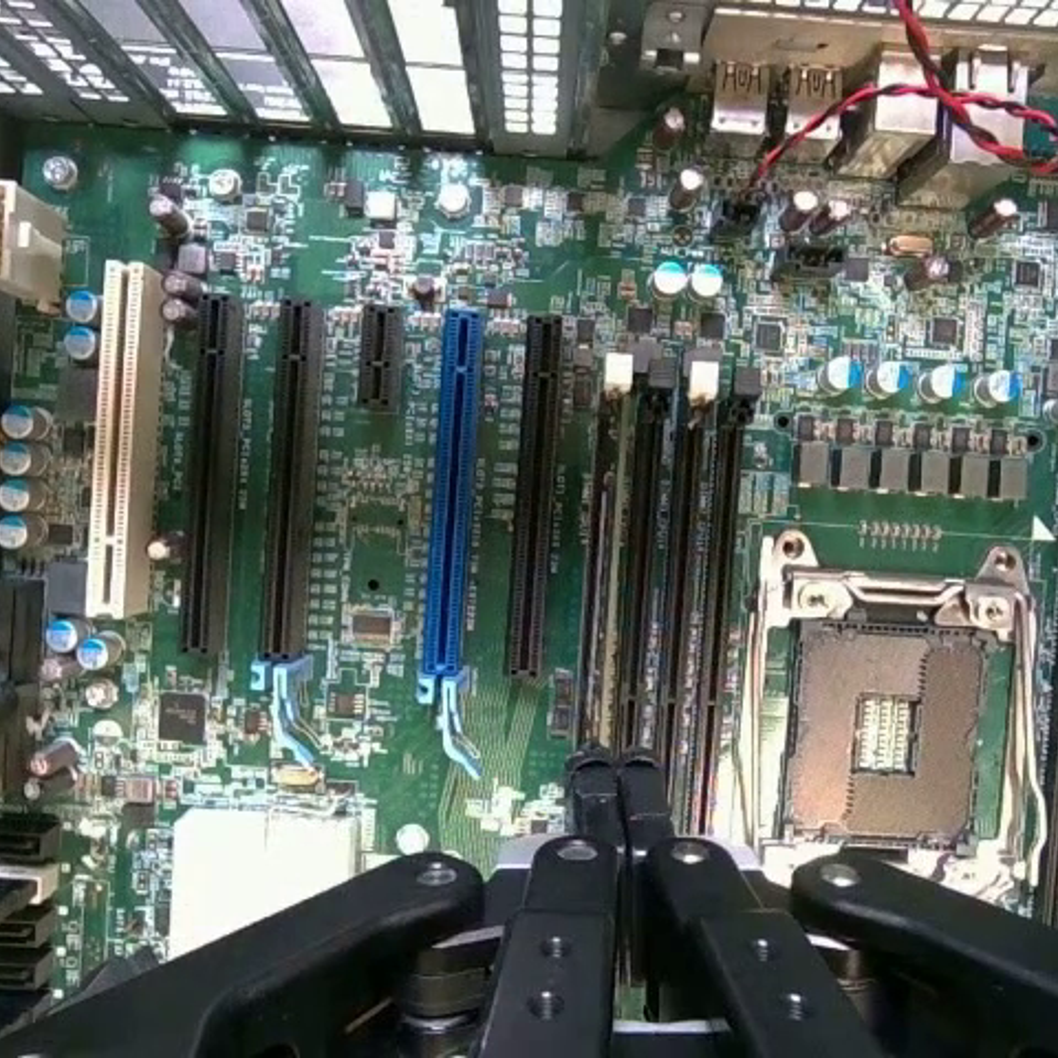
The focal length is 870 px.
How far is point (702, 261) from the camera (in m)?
0.22
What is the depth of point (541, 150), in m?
0.22
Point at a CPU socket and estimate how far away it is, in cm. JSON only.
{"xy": [878, 730], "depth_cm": 22.4}
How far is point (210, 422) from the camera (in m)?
0.21
